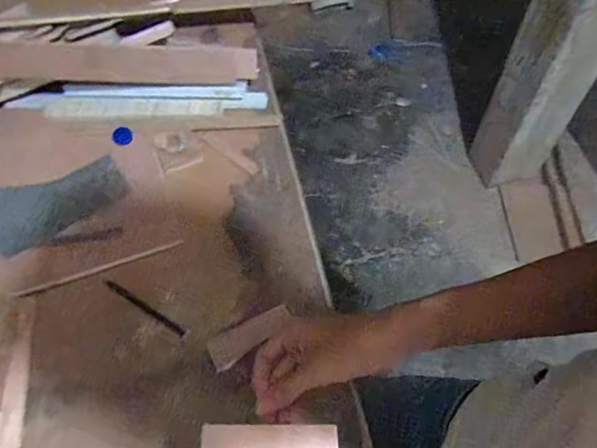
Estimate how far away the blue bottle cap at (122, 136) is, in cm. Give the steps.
Opposite edges: (111, 136), (133, 136)
Actual size across the view ~ 3.5 cm
Size in pixels = 133 - 111 = 22 px
Focal length ~ 460 px
Distance from the camera = focal length * actual size / size in pixels = 460 * 3.5 / 22 = 73.2 cm
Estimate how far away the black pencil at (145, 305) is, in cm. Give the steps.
Opposite edges: (106, 280), (184, 335)
Actual size across the view ~ 12.6 cm
Size in pixels = sqrt((184 - 106)**2 + (335 - 280)**2) = 95 px
Distance from the camera = focal length * actual size / size in pixels = 460 * 12.6 / 95 = 61.0 cm
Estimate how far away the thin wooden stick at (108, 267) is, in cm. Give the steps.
Opposite edges: (16, 296), (182, 243)
Actual size across the view ~ 23.7 cm
Size in pixels = sqrt((182 - 16)**2 + (296 - 243)**2) = 174 px
Distance from the camera = focal length * actual size / size in pixels = 460 * 23.7 / 174 = 62.7 cm
